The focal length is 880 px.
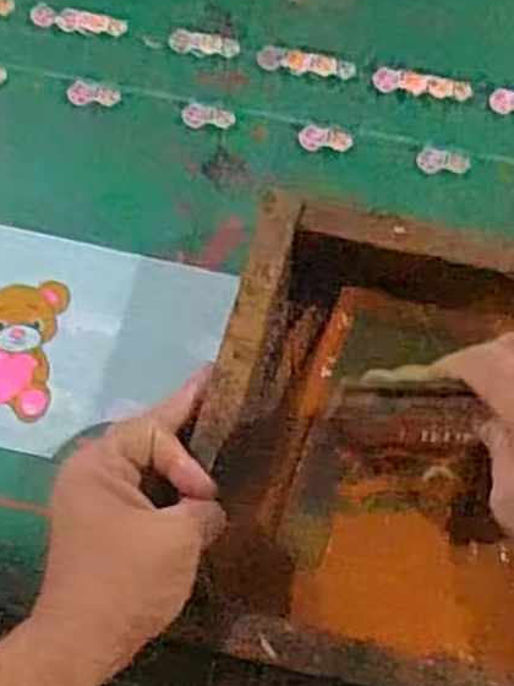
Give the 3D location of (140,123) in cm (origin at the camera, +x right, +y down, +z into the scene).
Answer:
(-7.6, -14.1, 59.9)

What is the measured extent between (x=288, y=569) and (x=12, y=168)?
0.319 meters

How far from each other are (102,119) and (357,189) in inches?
6.86

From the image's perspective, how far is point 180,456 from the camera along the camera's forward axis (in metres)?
0.453

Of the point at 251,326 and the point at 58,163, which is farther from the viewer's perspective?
the point at 58,163

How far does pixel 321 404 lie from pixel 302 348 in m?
0.036

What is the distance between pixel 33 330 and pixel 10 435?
67 mm

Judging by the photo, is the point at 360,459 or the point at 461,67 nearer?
the point at 360,459

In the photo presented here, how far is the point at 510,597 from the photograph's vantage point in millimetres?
470

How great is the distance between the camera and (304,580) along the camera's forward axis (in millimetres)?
489

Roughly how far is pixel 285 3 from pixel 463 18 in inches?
4.67

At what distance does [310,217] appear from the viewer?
1.701ft

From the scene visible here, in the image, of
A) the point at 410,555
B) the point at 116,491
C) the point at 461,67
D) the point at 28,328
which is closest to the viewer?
the point at 116,491

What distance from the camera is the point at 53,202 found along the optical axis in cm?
59.9

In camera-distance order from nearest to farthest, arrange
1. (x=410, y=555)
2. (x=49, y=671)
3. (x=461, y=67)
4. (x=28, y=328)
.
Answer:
(x=49, y=671) < (x=410, y=555) < (x=28, y=328) < (x=461, y=67)

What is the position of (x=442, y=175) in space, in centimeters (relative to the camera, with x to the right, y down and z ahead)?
(11.9, -10.5, 58.3)

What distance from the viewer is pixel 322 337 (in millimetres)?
541

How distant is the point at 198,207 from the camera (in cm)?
57.9

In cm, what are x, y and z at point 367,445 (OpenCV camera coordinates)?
(6.7, 6.2, 52.5)

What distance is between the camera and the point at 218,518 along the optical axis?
449mm

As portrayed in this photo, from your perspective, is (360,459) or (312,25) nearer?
(360,459)

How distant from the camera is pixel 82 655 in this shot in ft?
1.311

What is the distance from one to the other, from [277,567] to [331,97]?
0.310m
